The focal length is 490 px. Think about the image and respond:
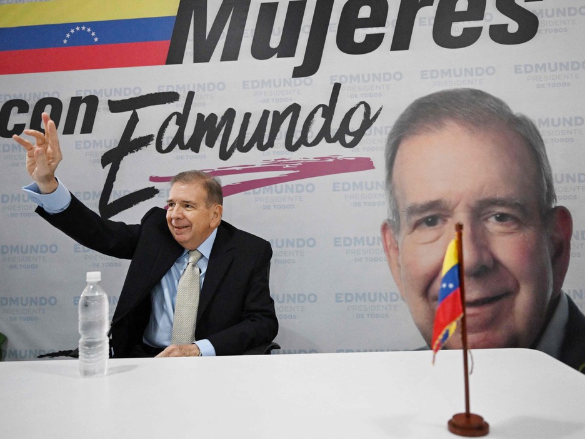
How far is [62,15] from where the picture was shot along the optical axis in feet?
10.6

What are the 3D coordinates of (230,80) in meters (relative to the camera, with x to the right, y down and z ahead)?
(-0.39, -0.88, 3.11)

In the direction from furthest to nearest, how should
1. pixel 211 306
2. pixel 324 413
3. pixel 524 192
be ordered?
pixel 524 192 → pixel 211 306 → pixel 324 413

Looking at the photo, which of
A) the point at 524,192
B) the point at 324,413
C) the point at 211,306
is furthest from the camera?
the point at 524,192

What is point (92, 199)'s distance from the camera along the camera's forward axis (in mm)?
3172

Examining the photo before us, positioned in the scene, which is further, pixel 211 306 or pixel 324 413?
pixel 211 306

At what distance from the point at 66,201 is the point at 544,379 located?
194cm

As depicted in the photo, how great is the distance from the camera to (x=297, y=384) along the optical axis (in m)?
1.10

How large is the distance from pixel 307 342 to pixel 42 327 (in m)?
1.72

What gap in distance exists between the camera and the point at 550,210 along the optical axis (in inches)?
112

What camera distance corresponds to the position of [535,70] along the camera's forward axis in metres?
2.91

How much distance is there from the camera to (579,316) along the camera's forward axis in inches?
112

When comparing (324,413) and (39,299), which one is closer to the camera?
(324,413)

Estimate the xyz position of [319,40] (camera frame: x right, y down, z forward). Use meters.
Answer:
(0.17, -1.11, 3.05)

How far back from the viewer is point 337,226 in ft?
9.90

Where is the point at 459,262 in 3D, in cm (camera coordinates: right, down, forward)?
(28, 7, 83)

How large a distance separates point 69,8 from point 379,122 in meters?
2.18

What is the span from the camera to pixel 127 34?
3184 mm

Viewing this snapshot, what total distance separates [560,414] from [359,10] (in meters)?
2.72

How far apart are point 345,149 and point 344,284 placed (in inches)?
32.8

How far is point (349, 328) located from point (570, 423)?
7.19ft

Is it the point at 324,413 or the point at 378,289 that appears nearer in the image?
the point at 324,413

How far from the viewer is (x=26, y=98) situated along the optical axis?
326cm
